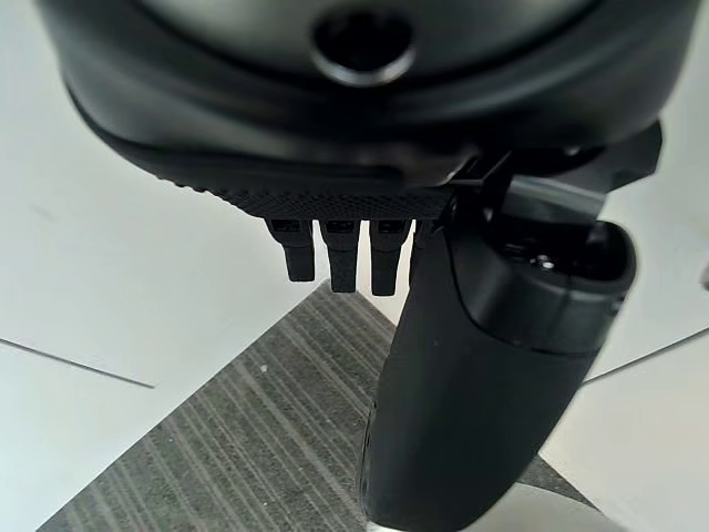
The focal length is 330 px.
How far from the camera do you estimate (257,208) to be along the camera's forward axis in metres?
0.088

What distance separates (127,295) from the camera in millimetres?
375

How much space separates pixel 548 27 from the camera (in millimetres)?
42

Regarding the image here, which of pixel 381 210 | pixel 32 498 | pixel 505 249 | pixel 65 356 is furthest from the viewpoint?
pixel 32 498

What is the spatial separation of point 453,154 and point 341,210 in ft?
0.132

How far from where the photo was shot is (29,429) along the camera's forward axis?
1.344ft

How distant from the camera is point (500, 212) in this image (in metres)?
0.065

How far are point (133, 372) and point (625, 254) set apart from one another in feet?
1.869

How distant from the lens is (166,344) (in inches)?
18.61

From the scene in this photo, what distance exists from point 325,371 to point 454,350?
0.558m

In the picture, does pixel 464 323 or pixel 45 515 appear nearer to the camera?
pixel 464 323

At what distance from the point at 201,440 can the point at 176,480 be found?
0.220 feet

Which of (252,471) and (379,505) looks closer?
(379,505)

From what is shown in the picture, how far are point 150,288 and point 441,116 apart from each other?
43.3 centimetres

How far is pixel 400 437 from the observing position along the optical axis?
8.9 cm

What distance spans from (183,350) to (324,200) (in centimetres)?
52.5

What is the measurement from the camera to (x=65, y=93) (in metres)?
0.230

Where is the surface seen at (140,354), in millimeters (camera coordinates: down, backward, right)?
(100, -452, -309)

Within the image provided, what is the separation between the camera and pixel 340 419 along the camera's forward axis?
565 mm

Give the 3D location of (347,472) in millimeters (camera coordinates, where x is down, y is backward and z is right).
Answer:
(307, -536, -36)

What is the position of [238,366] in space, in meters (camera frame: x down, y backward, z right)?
(0.159, -0.617, -0.242)

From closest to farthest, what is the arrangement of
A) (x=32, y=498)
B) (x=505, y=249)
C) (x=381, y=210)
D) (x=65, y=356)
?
1. (x=505, y=249)
2. (x=381, y=210)
3. (x=65, y=356)
4. (x=32, y=498)

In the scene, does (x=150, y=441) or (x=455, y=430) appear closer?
(x=455, y=430)
